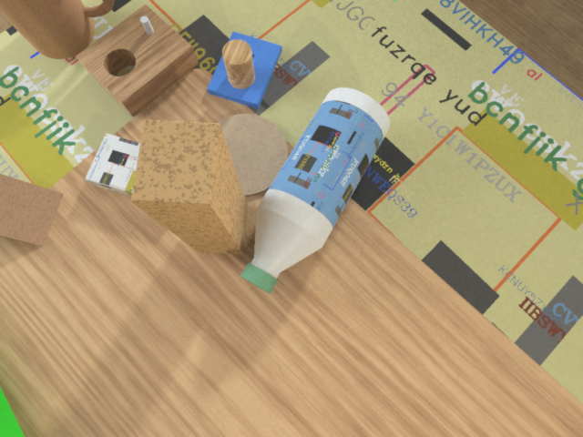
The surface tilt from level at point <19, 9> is 89°.
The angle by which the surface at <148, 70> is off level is 0°.
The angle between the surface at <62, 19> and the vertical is 1°.
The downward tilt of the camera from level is 75°.
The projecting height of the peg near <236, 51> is 40 mm.
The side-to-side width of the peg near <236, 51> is 28 mm.
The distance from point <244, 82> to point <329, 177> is 152 mm.
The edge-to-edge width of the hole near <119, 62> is 32 mm.
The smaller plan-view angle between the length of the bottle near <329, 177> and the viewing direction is 28°.
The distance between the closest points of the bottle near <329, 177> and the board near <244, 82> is 67 mm.
